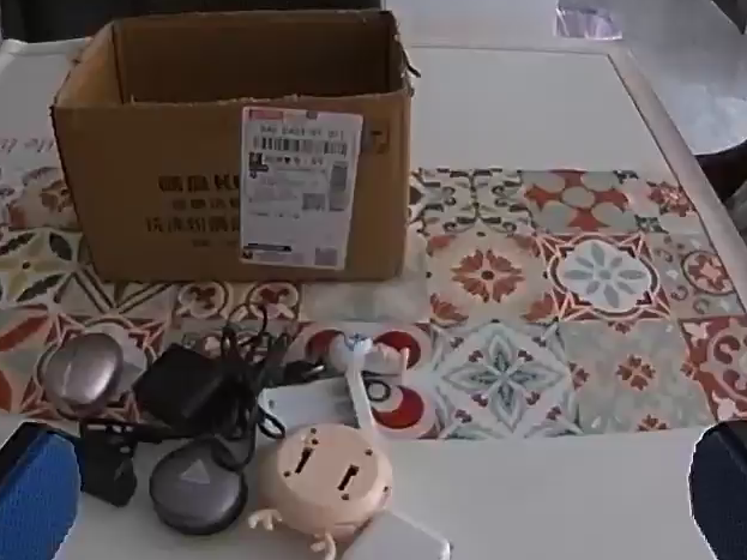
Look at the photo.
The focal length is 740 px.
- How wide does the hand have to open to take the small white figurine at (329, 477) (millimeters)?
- I'd say 65 mm.
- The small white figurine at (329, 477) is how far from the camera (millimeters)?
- Its depth is about 365 mm.
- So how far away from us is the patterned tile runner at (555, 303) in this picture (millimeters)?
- Approximately 520 mm.
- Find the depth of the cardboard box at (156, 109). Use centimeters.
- About 43 cm.
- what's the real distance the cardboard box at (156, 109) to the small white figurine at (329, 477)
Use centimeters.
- Estimated: 24 cm.
